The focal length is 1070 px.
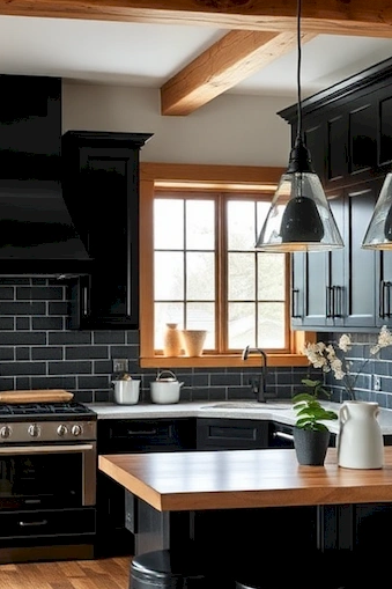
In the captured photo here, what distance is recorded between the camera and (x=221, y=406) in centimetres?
677

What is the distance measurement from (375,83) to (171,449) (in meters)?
2.48

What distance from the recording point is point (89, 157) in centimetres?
670

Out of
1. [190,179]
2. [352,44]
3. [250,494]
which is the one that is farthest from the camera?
[190,179]

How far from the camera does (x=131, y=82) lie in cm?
698

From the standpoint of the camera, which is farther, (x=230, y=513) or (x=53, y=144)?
(x=53, y=144)

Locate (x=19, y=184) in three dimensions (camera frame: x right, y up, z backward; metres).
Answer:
(-1.07, 0.66, -6.45)

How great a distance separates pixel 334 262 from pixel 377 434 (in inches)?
99.8

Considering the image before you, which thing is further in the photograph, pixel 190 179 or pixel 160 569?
pixel 190 179

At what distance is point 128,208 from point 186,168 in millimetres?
629

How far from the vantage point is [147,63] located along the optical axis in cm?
641

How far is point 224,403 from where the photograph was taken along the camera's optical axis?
23.0ft

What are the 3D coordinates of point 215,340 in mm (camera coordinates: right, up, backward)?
(134, -317, -7323)

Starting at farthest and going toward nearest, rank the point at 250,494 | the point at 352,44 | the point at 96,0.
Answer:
the point at 352,44 → the point at 96,0 → the point at 250,494

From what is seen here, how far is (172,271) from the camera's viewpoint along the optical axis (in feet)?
23.9

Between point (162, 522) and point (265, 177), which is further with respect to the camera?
point (265, 177)

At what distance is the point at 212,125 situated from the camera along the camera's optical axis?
7297 mm

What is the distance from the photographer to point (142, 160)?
7155 mm

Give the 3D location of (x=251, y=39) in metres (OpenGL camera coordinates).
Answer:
(0.27, 1.24, -5.32)

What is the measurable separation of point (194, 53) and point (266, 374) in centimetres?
224

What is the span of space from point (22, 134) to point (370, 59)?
2116 mm

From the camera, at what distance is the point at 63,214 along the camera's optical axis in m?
6.49

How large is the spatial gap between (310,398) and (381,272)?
2.01 m
